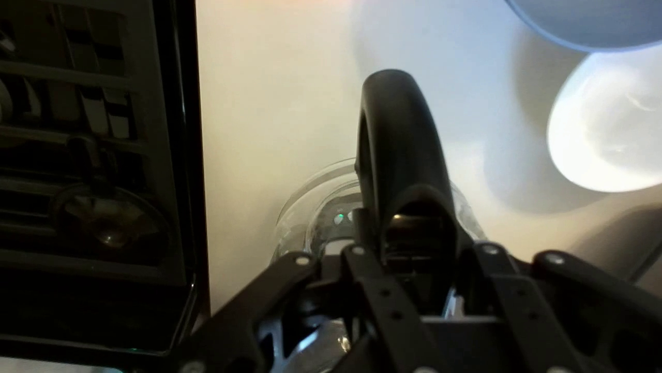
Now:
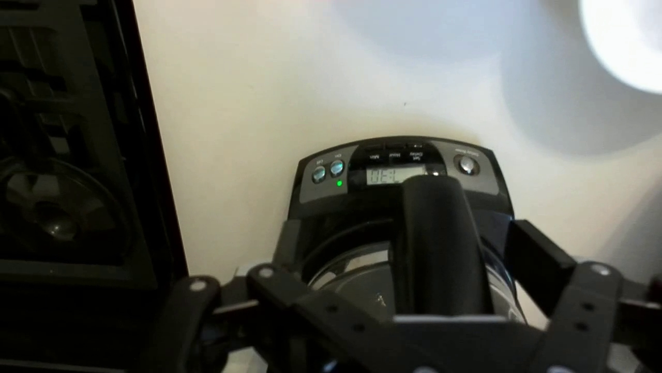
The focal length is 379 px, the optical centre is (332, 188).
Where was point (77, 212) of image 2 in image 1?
[130, 228]
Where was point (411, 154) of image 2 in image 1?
hidden
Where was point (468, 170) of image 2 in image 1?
hidden
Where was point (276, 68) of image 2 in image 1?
[312, 128]
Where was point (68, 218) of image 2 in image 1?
[120, 231]
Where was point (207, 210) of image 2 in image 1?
[234, 226]
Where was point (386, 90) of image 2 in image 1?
hidden
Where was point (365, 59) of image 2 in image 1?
hidden
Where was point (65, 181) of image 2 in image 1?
[125, 204]
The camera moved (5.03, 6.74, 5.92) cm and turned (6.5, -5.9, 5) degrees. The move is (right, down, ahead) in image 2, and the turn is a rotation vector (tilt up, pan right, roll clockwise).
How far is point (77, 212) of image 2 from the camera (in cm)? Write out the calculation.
Same point in image 1: (130, 228)
Lens distortion: small
With the camera's turn undone = (130, 228) rotated by (-6.5, 5.9, -5) degrees = (180, 285)
Disparity in x = 180 - 77 = 103 px
Pixels from centre = 180 - 332 = -152 px
Depth = (focal length * move right - pixels from centre * move ahead) / disparity = (379 * 5.03 - (-152) * 5.92) / 103 = (1906.37 - (-899.84)) / 103 = 2806.21 / 103 = 27.2 cm
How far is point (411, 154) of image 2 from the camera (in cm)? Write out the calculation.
Same point in image 1: hidden, so can't triangulate
Estimated depth ≈ 24.7 cm
